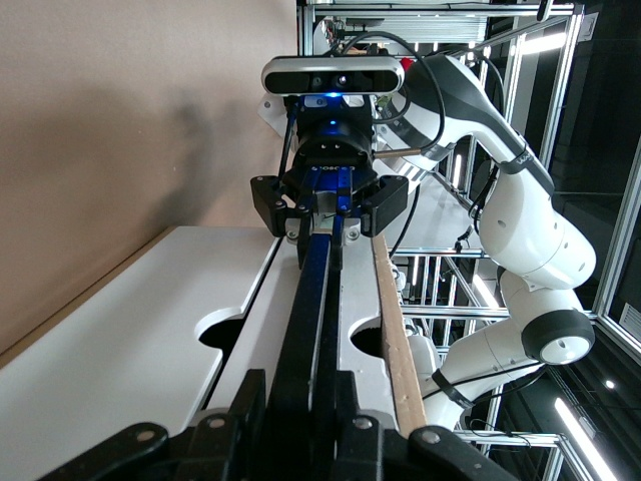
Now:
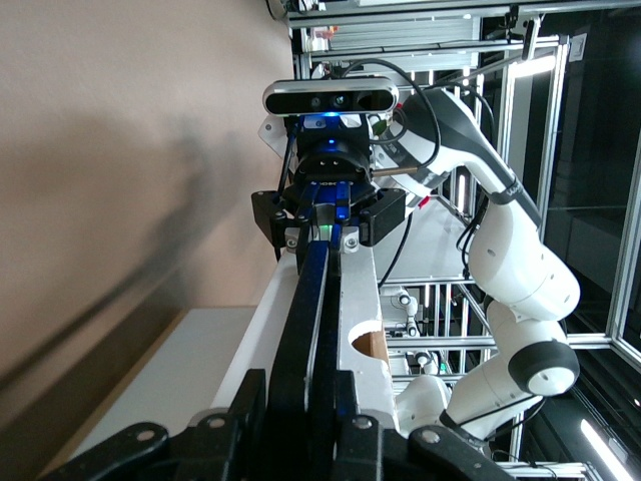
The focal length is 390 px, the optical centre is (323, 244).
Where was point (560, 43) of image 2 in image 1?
[574, 12]
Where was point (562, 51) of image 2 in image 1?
[575, 22]
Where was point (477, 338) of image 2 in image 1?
[463, 308]
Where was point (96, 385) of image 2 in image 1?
[67, 279]
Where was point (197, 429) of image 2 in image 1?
on the gripper
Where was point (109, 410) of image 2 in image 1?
[81, 307]
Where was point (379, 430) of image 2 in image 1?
on the gripper
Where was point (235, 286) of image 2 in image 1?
[226, 222]
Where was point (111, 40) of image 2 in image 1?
out of view
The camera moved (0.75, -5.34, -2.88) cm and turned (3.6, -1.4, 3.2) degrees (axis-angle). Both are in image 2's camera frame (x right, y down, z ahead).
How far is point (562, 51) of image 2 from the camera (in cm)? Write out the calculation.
Same point in image 1: (575, 22)
Lens distortion: small
With the camera's turn undone = (575, 22) rotated by (-3.6, 1.4, -3.2) degrees = (568, 37)
Parallax in y = 37 - 51 = -14 px
Pixels from centre = 37 - 244 = -207 px
Depth = (focal length * move down - pixels from centre * move ahead) / parallax = (390 * (-5.34) - (-207) * (-2.88)) / (-14) = (-2082.6 - 596.16) / (-14) = -2678.76 / (-14) = 191.3 cm
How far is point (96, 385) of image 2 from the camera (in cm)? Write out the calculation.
Same point in image 1: (67, 279)
Lens distortion: small
With the camera's turn undone = (67, 279) rotated by (-3.6, 1.4, -3.2) degrees = (81, 317)
Parallax in y = 317 - 385 = -68 px
Pixels from centre = 317 - 244 = 73 px
Depth = (focal length * move down - pixels from centre * move ahead) / parallax = (390 * (-5.34) - 73 * (-2.88)) / (-68) = (-2082.6 - (-210.24)) / (-68) = -1872.36 / (-68) = 27.5 cm
